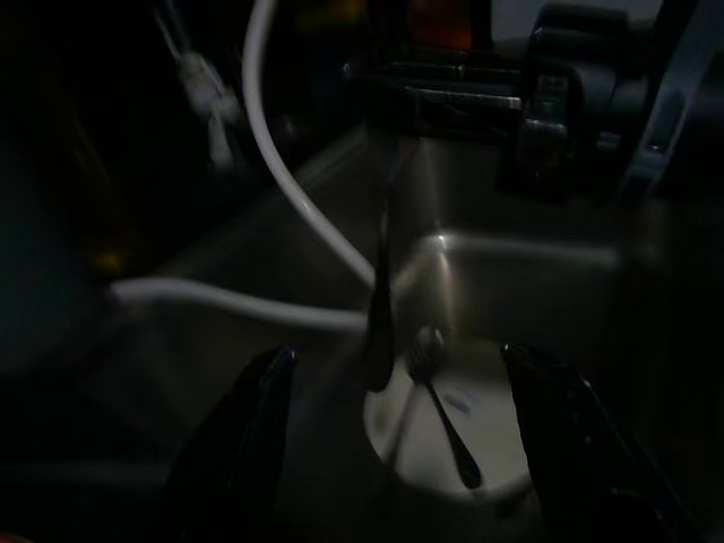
Tell me the distance from the viewpoint to point x=198, y=96. Reply in plain English.
Answer: Around 43.3 cm.
At what distance from the camera does point x=476, y=247 appear? Reply in plain English.
Answer: About 59.6 cm.
distance from camera to point x=112, y=277? Reply in plain English.
Answer: About 34.7 cm from the camera.
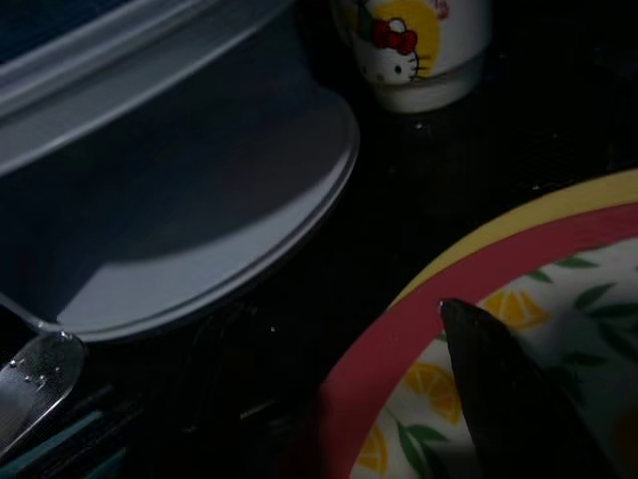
Tell me the distance from the viewpoint to point x=434, y=437. Reply in plain English.
Answer: Around 9.2 cm.
At what distance from the camera does the cup at x=419, y=45 appear? Reply in plain English.
Answer: About 19.9 cm.
distance from camera to point x=340, y=372? Reply in plain English.
Answer: About 10.6 cm from the camera.
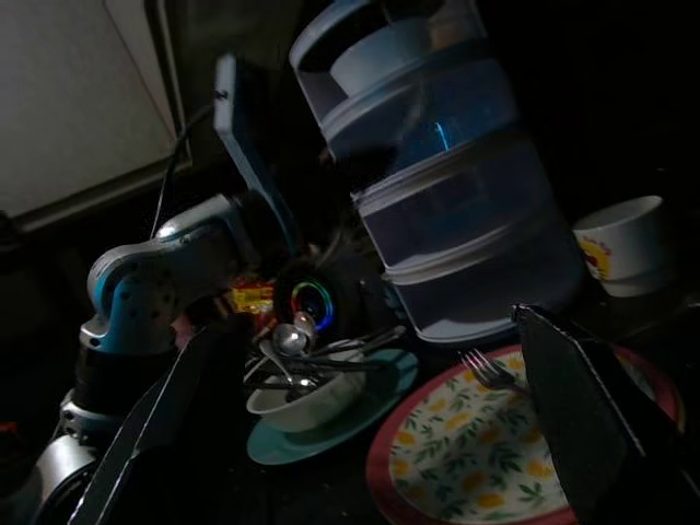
Tell me the distance from the viewpoint to point x=463, y=506. Reply in plain English.
Answer: Around 25.4 cm.
At what distance from the camera does the teal plate at x=329, y=427 appear? Reply in plain English.
Answer: About 46.5 cm.
distance from camera to point x=422, y=358? Reply in plain English.
Answer: About 51.2 cm from the camera.
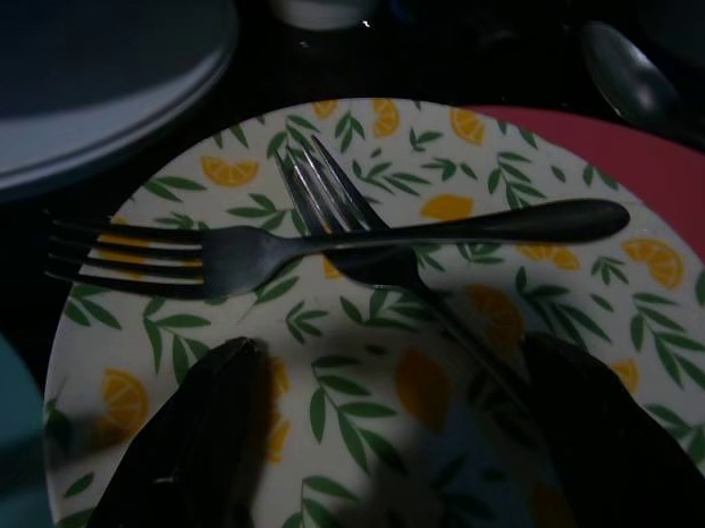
Tell me the distance from the viewpoint to the smaller lemon-patterned plate at x=368, y=369. Reply in plain English.
Answer: Around 11.3 cm.
At what distance from the camera does point x=483, y=140 appear? Reply in plain English.
Answer: About 16.9 cm.
distance from camera to point x=251, y=214? Reply in plain English.
Answer: About 14.6 cm from the camera.
